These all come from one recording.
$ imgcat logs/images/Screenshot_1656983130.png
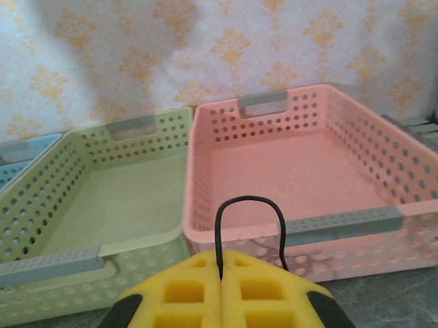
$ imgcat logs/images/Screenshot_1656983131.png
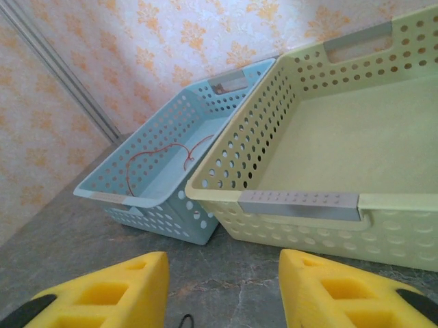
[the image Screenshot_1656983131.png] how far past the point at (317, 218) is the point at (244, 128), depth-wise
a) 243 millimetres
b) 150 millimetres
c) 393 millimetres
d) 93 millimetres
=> b)
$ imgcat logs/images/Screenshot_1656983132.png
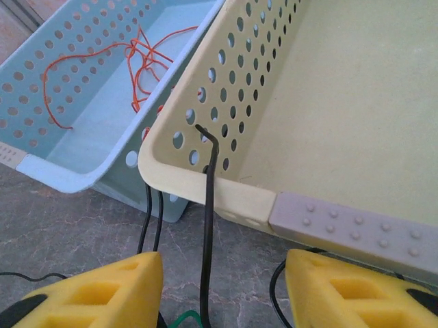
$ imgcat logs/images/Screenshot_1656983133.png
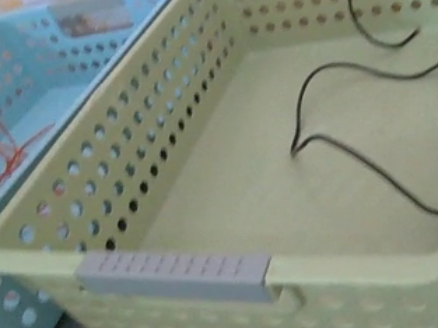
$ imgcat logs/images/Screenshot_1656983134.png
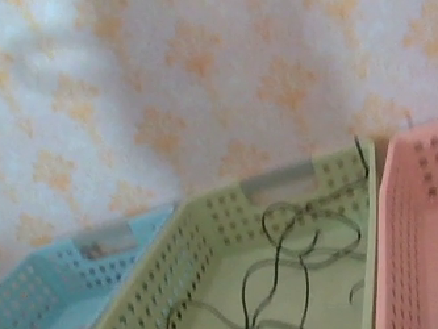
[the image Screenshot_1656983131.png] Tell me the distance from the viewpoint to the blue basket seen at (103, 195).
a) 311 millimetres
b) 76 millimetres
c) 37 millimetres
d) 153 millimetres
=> a)
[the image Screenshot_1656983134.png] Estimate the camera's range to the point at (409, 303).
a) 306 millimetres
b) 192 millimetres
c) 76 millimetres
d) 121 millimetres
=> a)
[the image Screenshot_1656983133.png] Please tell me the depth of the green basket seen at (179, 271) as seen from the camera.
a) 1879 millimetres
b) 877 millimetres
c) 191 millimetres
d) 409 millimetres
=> c)
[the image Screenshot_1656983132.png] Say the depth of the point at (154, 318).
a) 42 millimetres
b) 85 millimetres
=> b)
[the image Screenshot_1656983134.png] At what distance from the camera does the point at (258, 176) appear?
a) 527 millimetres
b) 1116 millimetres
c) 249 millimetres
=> a)
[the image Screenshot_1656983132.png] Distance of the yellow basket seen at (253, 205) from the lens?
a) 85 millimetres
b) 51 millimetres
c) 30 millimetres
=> a)
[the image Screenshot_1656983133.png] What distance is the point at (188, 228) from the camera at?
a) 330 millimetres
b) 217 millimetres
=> a)
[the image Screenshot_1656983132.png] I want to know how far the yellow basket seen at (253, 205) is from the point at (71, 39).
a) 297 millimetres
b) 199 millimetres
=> a)
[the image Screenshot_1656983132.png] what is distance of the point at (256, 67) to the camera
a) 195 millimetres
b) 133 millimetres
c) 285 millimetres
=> a)
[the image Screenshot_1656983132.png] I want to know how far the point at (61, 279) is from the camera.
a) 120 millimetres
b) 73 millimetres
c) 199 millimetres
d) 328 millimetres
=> c)
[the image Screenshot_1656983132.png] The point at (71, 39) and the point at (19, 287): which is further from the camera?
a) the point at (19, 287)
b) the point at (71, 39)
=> b)
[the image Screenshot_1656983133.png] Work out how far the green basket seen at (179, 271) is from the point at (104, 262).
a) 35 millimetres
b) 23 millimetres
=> a)
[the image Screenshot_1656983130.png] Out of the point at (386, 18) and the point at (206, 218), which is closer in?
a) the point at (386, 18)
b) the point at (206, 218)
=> b)
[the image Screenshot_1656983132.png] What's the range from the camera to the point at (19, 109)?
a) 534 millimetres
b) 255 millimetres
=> b)
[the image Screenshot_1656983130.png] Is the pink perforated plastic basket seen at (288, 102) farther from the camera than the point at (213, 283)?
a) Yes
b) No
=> a)
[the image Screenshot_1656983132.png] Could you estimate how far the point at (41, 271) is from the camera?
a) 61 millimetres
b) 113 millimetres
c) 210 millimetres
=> c)
